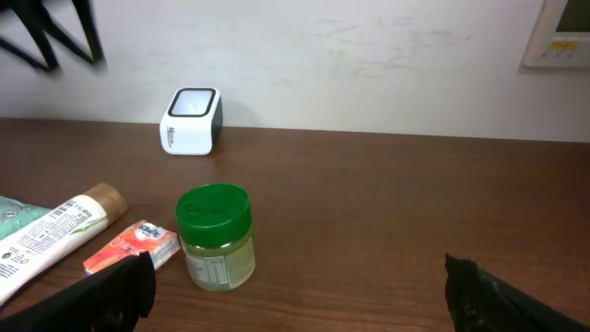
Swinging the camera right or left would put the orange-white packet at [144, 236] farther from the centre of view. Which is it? Right
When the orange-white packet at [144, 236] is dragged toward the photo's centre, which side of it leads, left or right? Right
